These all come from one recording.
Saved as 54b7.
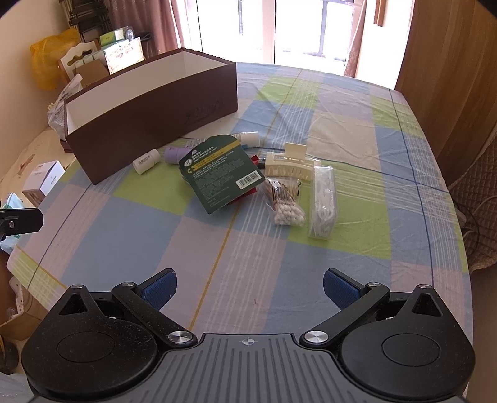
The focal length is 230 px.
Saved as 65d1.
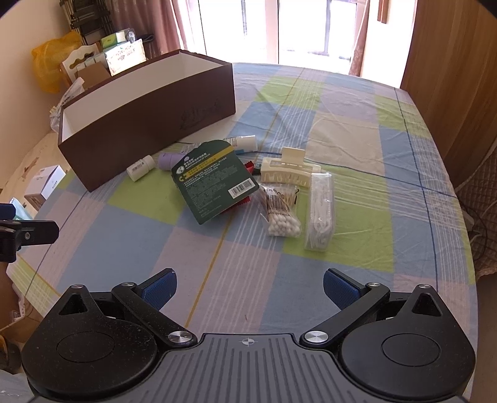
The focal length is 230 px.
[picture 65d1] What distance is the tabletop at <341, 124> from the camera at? 43.0 cm
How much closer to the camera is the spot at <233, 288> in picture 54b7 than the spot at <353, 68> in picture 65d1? 90.3 cm
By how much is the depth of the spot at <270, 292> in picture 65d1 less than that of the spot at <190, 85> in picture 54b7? 11.7 cm
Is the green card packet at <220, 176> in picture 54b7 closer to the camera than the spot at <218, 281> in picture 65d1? Nope
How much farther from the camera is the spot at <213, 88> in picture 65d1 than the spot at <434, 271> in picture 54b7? 14.0 cm
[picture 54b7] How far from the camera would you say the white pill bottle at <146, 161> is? 36.3 cm
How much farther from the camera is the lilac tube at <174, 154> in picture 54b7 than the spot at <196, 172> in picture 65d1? 5.8 cm
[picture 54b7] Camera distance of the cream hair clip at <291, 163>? 33.8 cm
